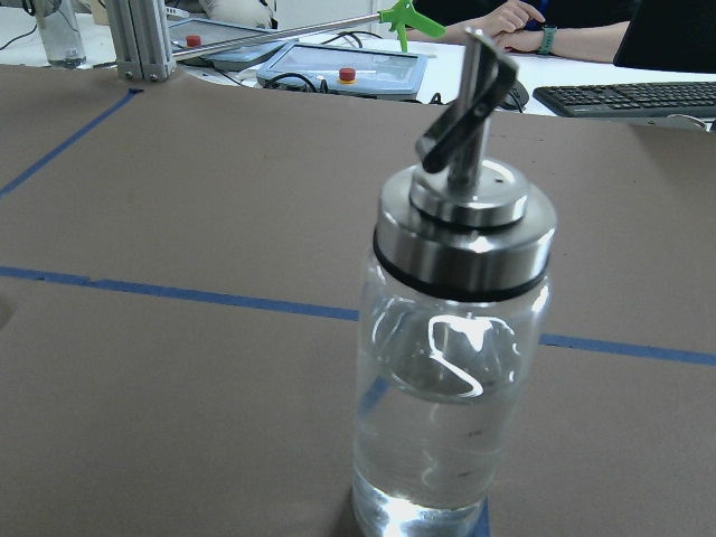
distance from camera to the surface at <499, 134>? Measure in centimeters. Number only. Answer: 59.8
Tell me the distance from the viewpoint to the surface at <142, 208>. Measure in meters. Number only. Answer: 0.439
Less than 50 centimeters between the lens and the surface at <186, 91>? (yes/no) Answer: No
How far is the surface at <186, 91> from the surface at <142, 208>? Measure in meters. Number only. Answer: 0.274
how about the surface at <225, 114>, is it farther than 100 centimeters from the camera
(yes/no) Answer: No
